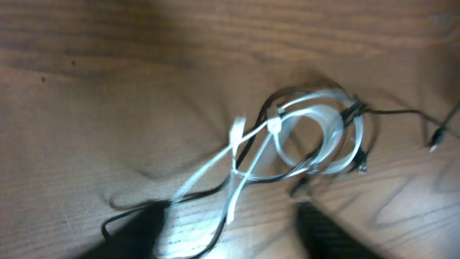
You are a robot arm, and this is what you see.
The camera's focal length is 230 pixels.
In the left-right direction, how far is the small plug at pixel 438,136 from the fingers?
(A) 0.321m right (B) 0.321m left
(A)
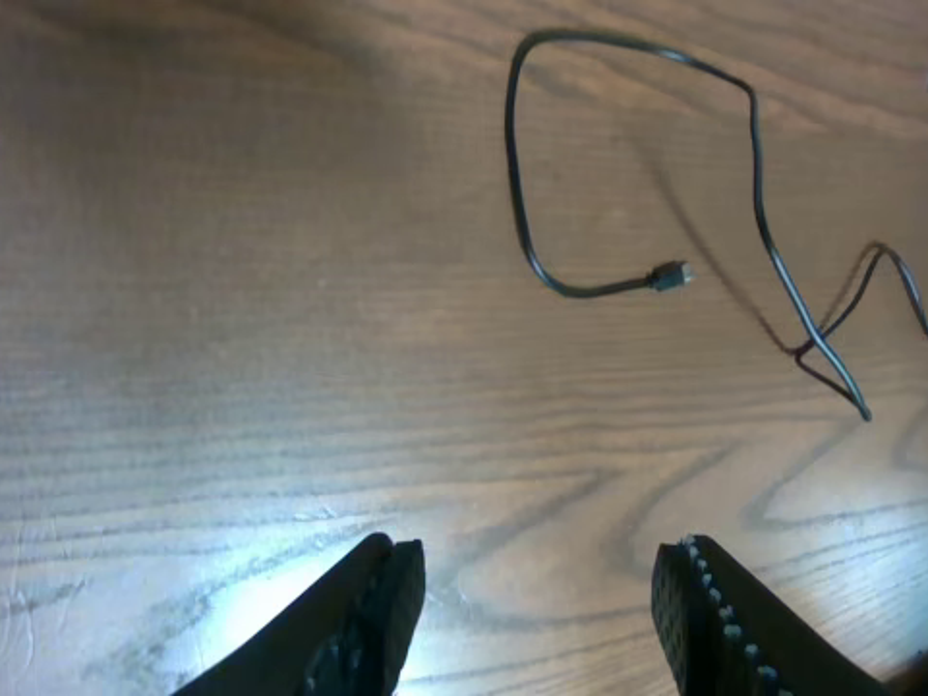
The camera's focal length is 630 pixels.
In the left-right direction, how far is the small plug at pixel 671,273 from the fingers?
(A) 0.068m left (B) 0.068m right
(B)
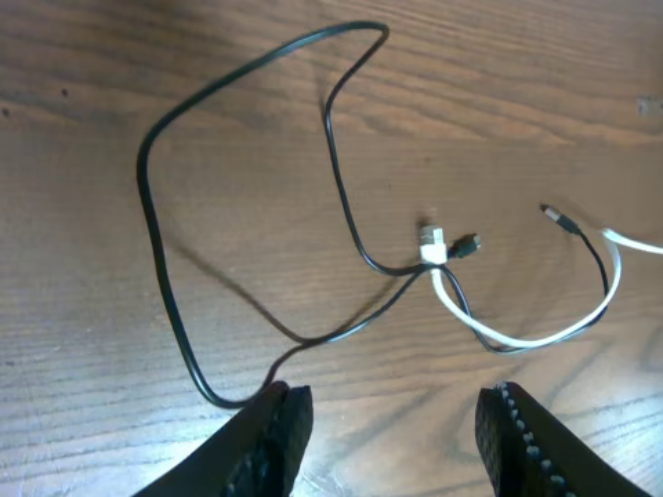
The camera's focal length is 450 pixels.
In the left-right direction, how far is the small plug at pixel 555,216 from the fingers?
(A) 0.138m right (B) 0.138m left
(A)
